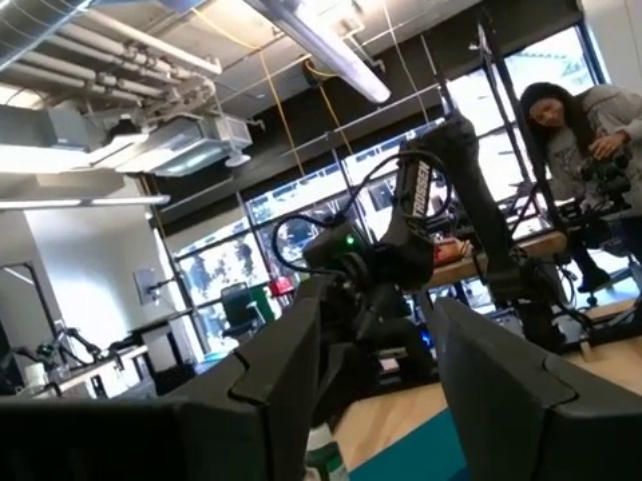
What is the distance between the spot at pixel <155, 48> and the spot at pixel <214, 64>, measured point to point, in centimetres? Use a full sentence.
The straight-line distance between the spot at pixel <155, 48> and the spot at pixel <214, 64> is 61.8 cm.
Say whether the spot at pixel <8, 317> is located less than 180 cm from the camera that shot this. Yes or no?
No
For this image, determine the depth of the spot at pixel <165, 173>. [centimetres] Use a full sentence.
Measured from the camera, the spot at pixel <165, 173> is 534.0 cm away.
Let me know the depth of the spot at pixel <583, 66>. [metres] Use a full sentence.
The camera is separated from the spot at pixel <583, 66> by 3.770 m.
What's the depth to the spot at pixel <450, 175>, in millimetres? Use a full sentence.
Seen from the camera, the spot at pixel <450, 175> lies at a depth of 674 mm.
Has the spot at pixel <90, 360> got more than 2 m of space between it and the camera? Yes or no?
Yes
